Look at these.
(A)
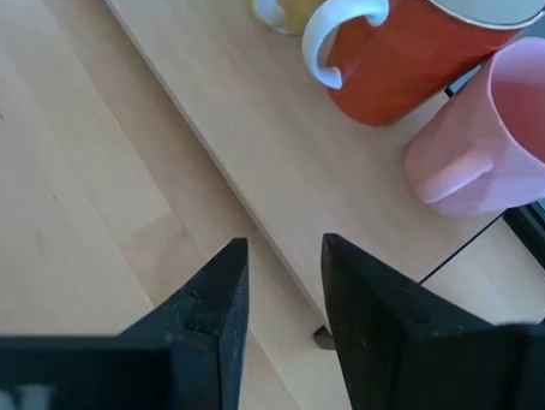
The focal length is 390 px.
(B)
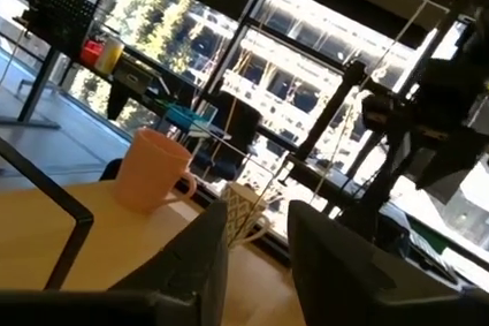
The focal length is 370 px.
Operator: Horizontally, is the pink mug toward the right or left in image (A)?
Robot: right
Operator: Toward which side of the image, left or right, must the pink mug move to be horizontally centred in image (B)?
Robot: right
